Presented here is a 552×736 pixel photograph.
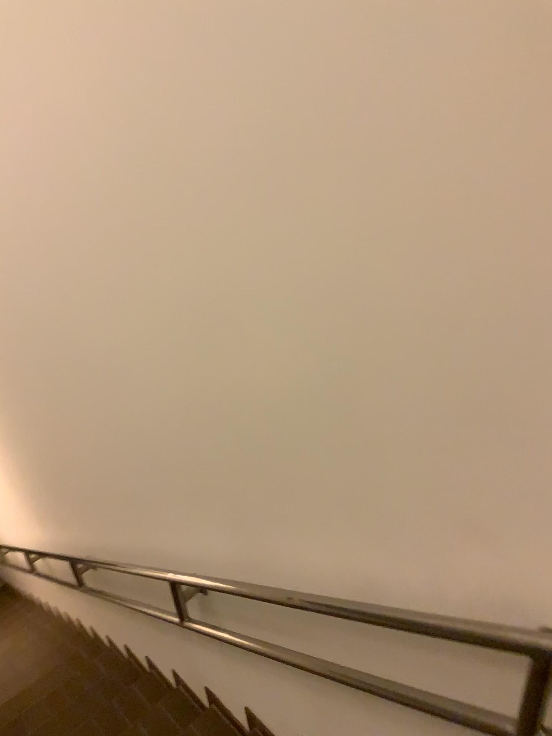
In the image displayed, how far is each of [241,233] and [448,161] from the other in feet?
1.37

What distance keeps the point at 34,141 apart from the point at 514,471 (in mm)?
1309

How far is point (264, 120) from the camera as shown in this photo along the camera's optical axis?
86 cm

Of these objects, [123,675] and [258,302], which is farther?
[123,675]

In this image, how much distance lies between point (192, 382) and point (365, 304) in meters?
0.62

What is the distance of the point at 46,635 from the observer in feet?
13.3

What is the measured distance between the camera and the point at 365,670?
1.25m

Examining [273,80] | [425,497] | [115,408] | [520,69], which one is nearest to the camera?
[520,69]

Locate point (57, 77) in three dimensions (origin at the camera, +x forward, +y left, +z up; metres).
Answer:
(1.26, 0.45, 0.58)

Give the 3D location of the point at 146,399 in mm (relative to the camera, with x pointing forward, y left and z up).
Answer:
(1622, 339, -105)

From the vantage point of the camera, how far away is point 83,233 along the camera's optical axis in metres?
1.49

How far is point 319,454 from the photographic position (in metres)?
1.11

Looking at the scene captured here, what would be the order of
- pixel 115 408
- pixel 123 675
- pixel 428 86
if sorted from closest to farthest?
pixel 428 86, pixel 115 408, pixel 123 675

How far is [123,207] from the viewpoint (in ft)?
4.20

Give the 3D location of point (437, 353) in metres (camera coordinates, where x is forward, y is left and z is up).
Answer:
(0.80, -0.21, 0.01)

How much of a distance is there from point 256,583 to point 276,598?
118 mm

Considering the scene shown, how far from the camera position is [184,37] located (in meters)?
0.92

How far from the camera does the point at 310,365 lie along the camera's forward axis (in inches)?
40.2

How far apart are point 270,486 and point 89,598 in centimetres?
266

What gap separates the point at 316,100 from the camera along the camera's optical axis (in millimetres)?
776

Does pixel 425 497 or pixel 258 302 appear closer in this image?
pixel 425 497

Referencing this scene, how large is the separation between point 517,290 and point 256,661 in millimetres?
1573

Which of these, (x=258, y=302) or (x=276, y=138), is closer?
(x=276, y=138)
